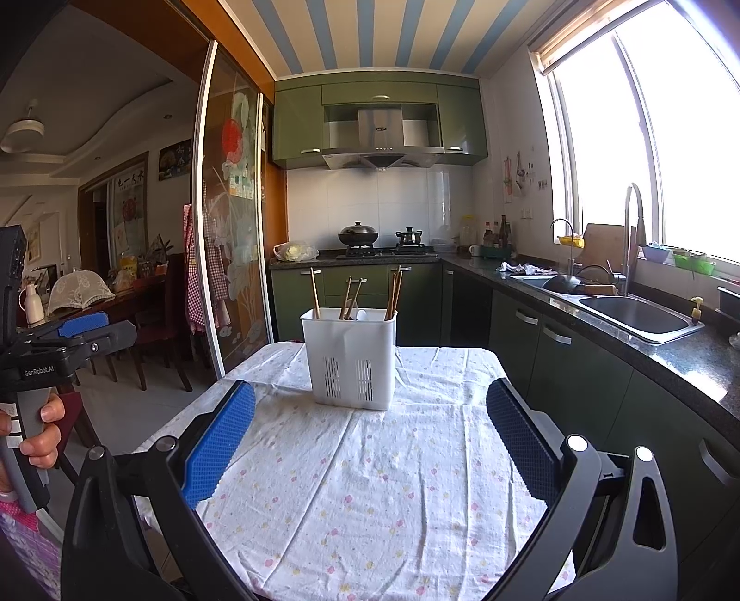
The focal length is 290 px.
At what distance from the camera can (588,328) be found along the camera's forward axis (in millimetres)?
535

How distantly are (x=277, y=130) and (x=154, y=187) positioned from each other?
1.748 metres

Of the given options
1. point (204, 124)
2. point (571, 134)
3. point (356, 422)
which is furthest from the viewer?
point (571, 134)

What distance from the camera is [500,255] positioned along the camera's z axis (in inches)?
73.95

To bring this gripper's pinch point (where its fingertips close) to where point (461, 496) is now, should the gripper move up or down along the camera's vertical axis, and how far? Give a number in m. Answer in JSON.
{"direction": "down", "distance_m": 0.182}

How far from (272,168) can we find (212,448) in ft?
8.084

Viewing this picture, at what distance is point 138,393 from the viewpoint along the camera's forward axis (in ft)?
5.178

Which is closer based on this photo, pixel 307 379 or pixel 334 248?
pixel 307 379

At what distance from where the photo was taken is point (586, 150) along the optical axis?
1.055 m

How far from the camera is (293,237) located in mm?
2512

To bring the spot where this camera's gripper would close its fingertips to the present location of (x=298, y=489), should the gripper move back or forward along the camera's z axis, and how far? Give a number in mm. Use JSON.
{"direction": "forward", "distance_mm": 155}

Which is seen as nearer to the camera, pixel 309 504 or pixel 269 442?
pixel 309 504

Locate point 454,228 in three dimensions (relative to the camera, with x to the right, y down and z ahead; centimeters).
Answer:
(81.3, -71.9, 249.6)

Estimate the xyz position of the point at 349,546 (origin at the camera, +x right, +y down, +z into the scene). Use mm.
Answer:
(-17, 238, 207)

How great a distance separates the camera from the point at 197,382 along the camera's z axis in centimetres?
183.2

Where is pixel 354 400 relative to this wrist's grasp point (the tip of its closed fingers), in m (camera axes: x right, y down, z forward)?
(-0.022, 0.119, 0.320)

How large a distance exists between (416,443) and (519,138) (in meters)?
2.073

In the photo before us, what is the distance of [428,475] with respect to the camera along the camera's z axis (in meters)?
0.301

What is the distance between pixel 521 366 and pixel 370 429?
74.4 centimetres

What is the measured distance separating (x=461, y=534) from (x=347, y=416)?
26.2 centimetres

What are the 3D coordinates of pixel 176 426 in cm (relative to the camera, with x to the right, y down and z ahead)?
(-32.5, 20.6, 37.4)

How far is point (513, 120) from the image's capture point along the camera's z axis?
1.548 metres

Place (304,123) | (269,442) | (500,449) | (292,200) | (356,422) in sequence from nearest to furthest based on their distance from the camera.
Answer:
(500,449), (269,442), (356,422), (304,123), (292,200)

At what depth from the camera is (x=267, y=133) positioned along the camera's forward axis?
1878mm

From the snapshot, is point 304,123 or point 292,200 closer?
point 304,123

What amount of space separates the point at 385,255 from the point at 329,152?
0.898 metres

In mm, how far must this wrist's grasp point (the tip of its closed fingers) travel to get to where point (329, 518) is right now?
228
